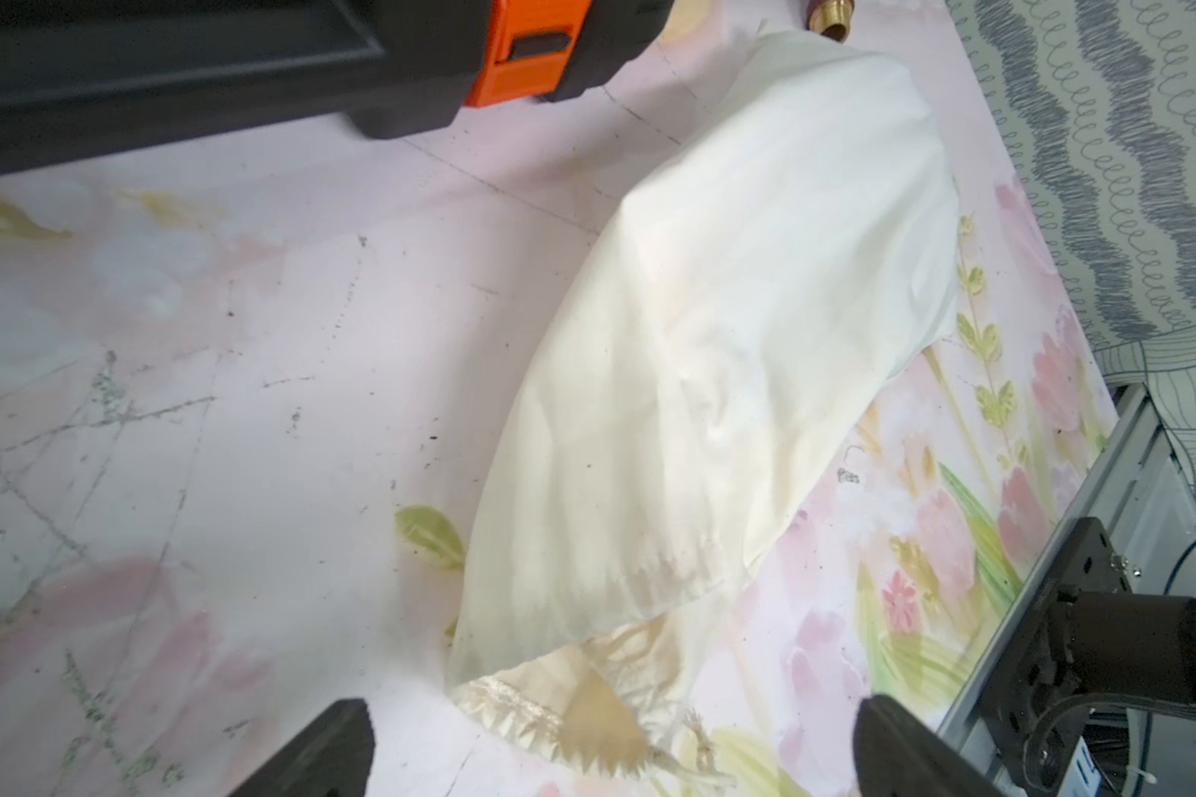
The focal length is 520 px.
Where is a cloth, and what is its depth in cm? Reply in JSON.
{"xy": [767, 286], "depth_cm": 19.3}
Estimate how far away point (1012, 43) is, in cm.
47.7
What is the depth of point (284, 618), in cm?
15.1
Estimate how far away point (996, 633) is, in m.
0.316
